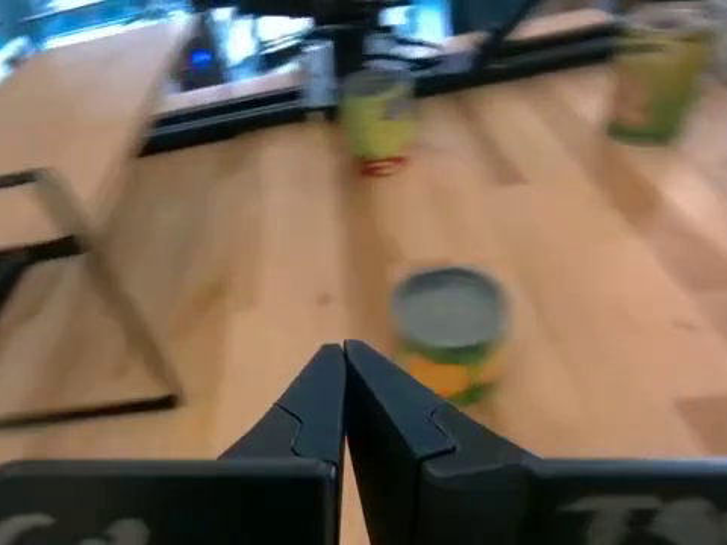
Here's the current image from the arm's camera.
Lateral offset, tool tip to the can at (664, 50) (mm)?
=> 281mm right.
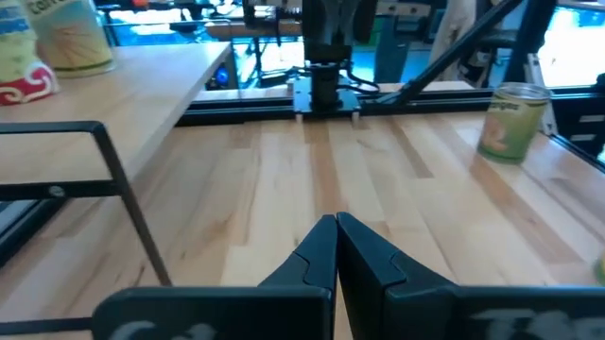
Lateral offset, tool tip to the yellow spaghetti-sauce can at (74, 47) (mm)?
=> 266mm left.
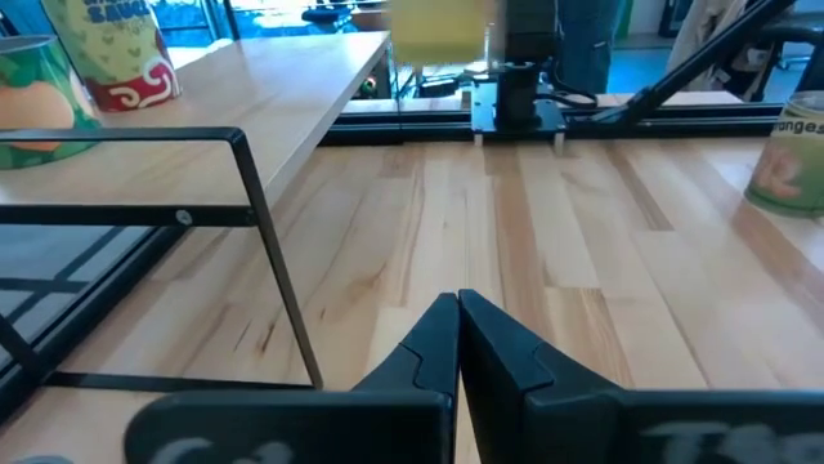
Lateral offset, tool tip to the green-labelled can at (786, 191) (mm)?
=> 334mm right.
